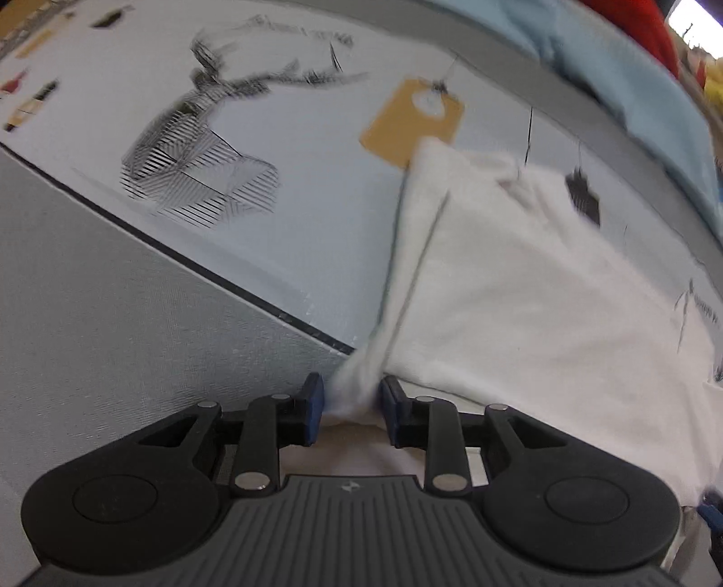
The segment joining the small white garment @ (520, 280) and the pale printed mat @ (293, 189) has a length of 15.0 cm.
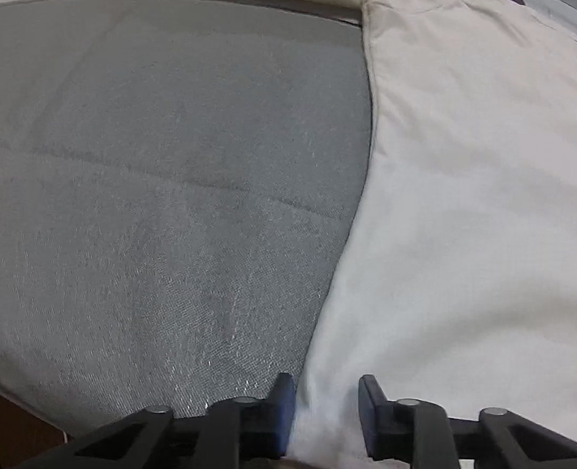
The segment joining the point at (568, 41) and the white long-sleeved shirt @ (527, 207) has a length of 33.6 cm.
